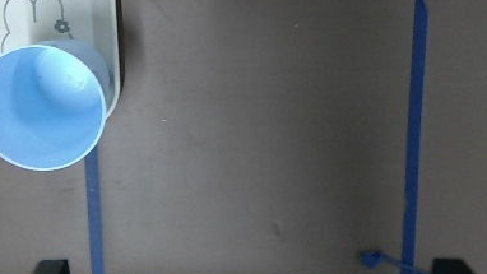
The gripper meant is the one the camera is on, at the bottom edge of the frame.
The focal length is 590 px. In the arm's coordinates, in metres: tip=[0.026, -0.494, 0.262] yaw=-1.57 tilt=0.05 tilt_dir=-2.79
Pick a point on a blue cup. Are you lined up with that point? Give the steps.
Blue cup: pixel (41, 112)
Where the gripper would land: (223, 78)
Offset right in the image ≈ -0.127 m
Offset up in the image ≈ -0.017 m
Image right, in the arm's axes = (cos(yaw), sin(yaw)) = (cos(-1.57), sin(-1.57)) = (0.001, -1.000)
Image up, in the arm's axes = (-sin(yaw), cos(yaw)) = (1.000, 0.001)
Move = offset right × image right + offset up × image up = -0.127 × (0.001, -1.000) + (-0.017) × (1.000, 0.001) = (-0.017, 0.127) m
Target = tip + move = (0.026, -0.494) + (-0.017, 0.127) = (0.009, -0.367) m
Distance to move = √((-0.017)² + 0.127²) = 0.128 m
Lined up (within 0.02 m)? 0.128 ≥ 0.02, so no
